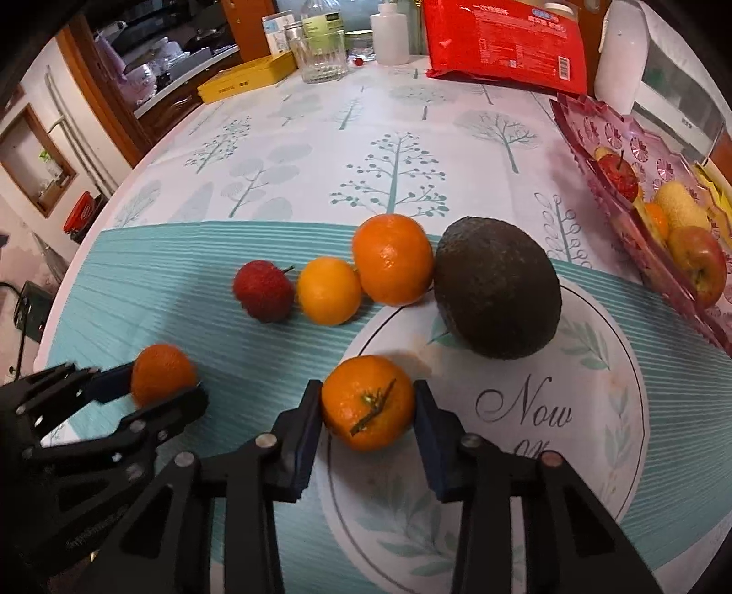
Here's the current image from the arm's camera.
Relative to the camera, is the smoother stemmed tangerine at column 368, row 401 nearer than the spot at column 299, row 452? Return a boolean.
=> False
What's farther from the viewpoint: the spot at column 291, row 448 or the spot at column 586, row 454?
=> The spot at column 586, row 454
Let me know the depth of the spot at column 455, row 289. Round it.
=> 4 in
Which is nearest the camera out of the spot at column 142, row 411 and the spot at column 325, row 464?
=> The spot at column 142, row 411
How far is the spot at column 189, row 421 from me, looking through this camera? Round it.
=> 4 in
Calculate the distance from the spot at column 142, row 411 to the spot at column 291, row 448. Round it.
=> 3 in
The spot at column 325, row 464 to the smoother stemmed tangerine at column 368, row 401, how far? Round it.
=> 2 in
